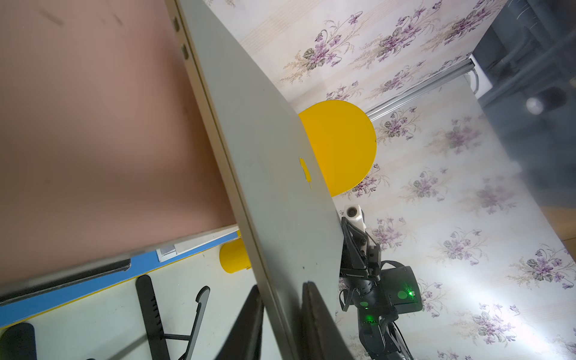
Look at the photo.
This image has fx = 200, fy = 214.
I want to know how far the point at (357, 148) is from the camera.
43.3 cm

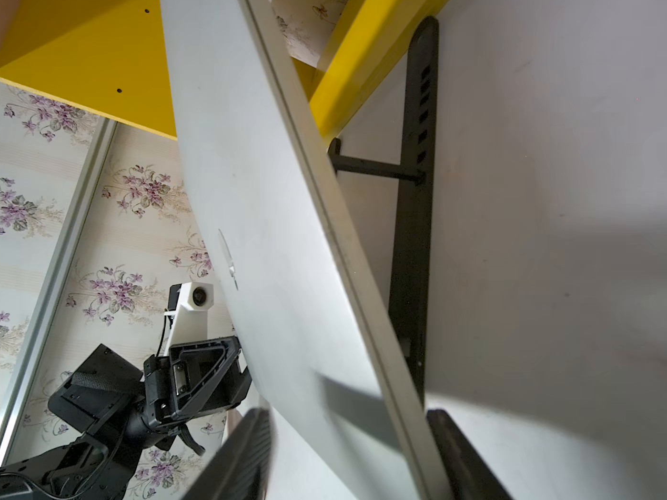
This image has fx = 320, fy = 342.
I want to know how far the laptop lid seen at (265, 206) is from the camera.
9.6 cm

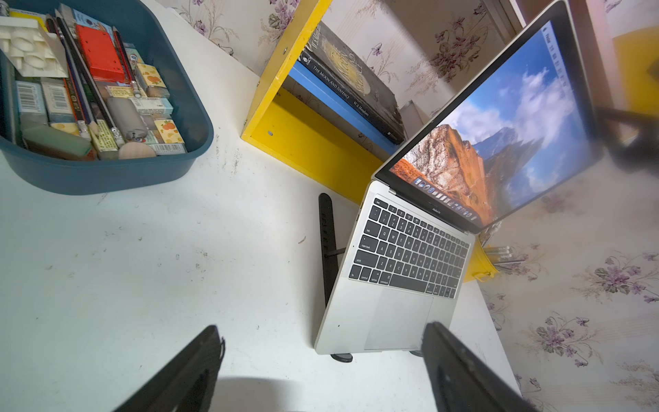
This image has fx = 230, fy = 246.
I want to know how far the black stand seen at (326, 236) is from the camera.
39.4 cm

